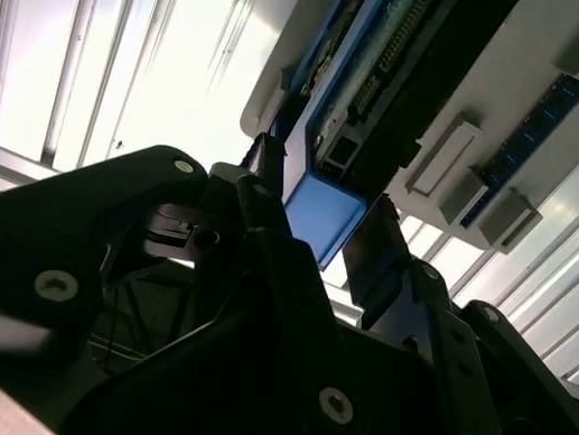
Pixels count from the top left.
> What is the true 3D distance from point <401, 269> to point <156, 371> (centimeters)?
7.7
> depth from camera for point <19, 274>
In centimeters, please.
6.2
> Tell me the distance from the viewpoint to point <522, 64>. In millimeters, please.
256
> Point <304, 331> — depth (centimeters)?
7.3
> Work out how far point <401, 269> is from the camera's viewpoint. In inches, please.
4.9
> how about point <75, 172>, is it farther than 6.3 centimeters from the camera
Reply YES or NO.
YES.
